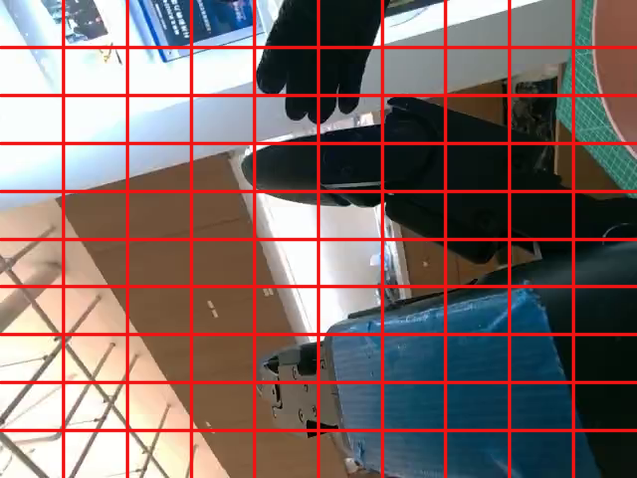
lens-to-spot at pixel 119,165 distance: 1.0 m
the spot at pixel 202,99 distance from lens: 0.9 m
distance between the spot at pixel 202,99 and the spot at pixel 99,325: 2.5 m
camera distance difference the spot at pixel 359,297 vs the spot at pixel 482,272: 0.5 m
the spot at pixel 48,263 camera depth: 2.6 m
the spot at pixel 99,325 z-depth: 2.8 m
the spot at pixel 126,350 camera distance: 3.0 m
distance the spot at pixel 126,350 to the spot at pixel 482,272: 2.6 m
